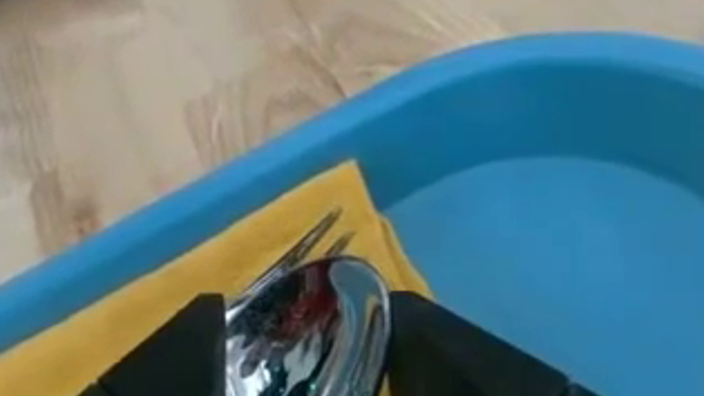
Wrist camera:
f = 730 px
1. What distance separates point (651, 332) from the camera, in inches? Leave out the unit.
6.0
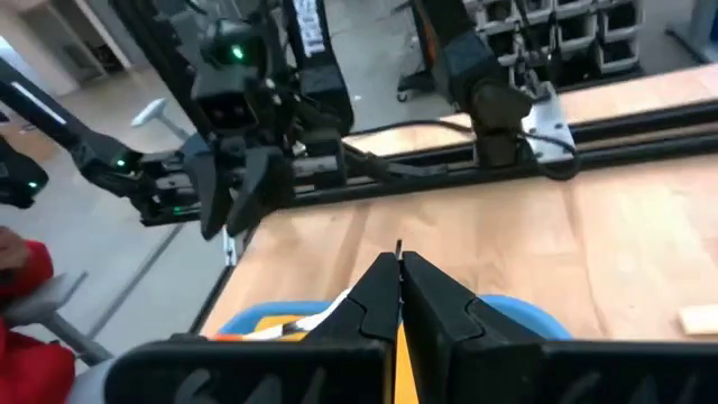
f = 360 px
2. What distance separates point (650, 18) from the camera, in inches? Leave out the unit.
89.2
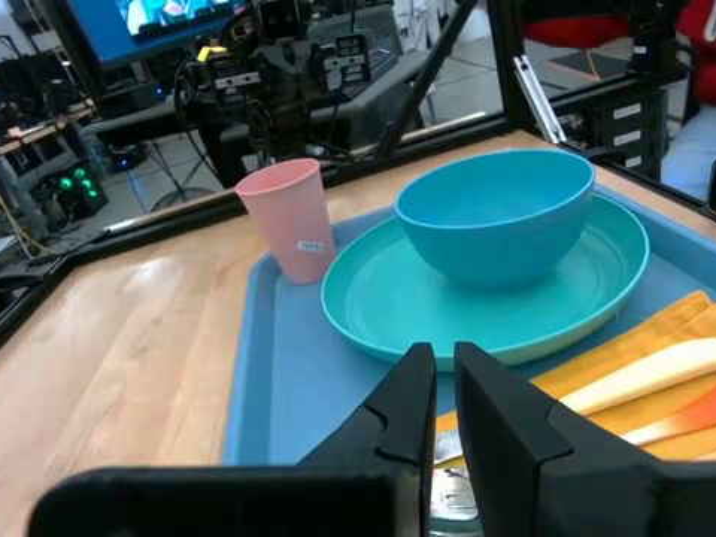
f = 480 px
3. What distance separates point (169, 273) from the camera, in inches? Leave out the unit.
24.8
